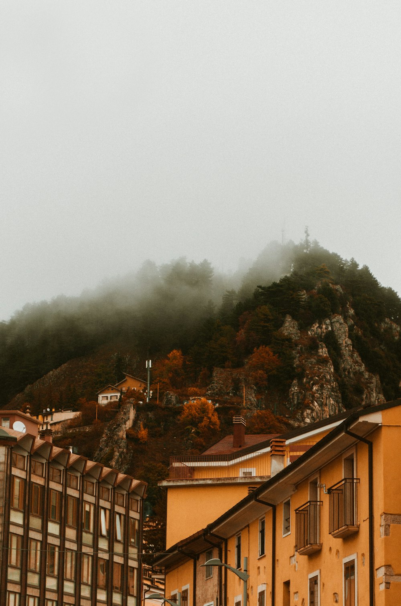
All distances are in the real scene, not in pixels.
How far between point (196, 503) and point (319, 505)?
2368cm

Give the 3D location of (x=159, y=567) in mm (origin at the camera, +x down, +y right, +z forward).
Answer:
(12744, -1984, 50875)

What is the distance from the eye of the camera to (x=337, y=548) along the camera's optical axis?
2752 centimetres

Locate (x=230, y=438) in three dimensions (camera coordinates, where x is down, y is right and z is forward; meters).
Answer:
(9.60, 2.13, 75.00)

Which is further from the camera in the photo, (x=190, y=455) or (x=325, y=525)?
(x=190, y=455)

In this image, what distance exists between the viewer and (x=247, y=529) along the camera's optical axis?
3794cm

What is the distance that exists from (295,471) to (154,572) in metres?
22.8

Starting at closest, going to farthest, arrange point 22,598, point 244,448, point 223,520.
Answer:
1. point 223,520
2. point 244,448
3. point 22,598

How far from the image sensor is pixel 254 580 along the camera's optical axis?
3647 cm

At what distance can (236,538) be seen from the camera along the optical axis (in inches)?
1551

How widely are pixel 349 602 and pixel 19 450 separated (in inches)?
2142

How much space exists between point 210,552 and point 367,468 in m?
18.2

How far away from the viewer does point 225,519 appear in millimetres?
37906

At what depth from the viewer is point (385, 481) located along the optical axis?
80.0 feet

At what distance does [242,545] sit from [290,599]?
634 cm

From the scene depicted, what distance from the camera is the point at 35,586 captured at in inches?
2982

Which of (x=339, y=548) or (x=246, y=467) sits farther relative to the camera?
(x=246, y=467)

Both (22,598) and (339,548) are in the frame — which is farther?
(22,598)

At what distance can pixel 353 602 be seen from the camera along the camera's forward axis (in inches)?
1021

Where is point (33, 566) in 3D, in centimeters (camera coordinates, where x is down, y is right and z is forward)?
(1915, -1212, 7669)

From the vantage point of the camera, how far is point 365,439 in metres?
25.5

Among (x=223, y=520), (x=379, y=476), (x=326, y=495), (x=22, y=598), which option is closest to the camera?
(x=379, y=476)

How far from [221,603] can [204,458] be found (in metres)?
21.5
